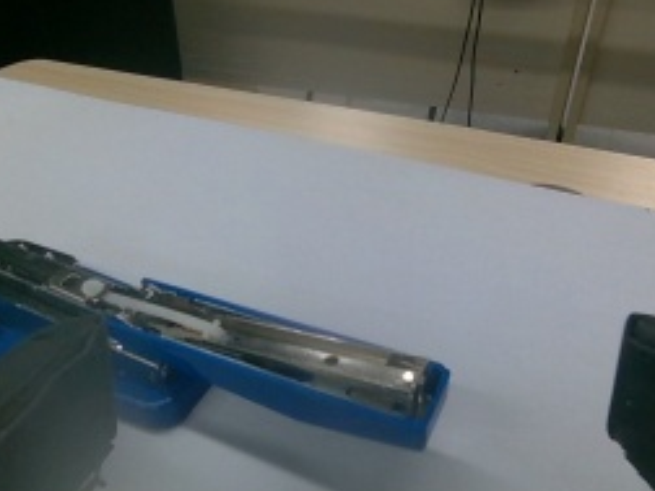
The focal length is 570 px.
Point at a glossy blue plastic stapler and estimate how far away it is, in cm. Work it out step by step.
Pixel: (191, 341)
Edges: (149, 427), (191, 291)
Size in pixels = √((191 − 149)² + (427 − 291)²) = 142 px
Actual size ≈ 4.8 cm
Depth = focal length × actual size ÷ size in pixels = 570 × 4.8 ÷ 142 = 19.3 cm
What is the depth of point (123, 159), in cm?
34.7
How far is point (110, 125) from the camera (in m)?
0.387
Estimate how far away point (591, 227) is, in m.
0.266
